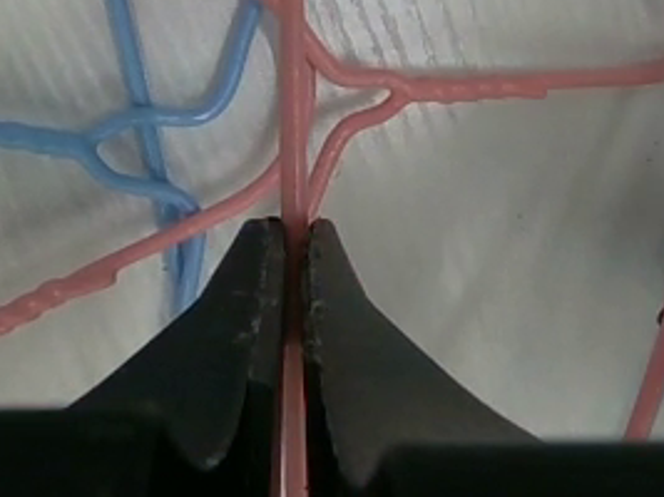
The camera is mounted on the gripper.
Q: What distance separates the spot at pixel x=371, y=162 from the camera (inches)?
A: 8.4
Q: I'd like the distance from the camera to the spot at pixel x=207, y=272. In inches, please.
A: 8.3
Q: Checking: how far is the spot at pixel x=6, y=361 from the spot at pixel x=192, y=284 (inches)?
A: 1.7
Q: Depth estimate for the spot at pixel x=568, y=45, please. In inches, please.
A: 8.6
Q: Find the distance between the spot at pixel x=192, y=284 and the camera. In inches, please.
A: 8.3
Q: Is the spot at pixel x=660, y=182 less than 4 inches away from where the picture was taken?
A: no
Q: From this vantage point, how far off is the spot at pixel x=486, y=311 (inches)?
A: 9.1
